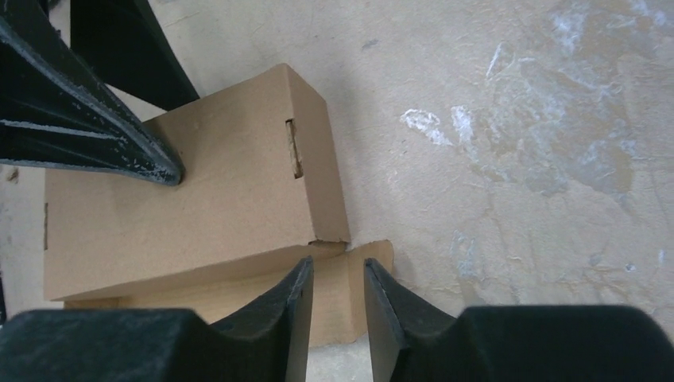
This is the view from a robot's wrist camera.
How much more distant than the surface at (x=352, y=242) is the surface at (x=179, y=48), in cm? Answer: The gap is 6.9 cm.
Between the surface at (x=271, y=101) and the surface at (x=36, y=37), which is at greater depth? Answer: the surface at (x=271, y=101)
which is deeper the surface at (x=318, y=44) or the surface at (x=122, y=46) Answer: The surface at (x=318, y=44), I'd say.
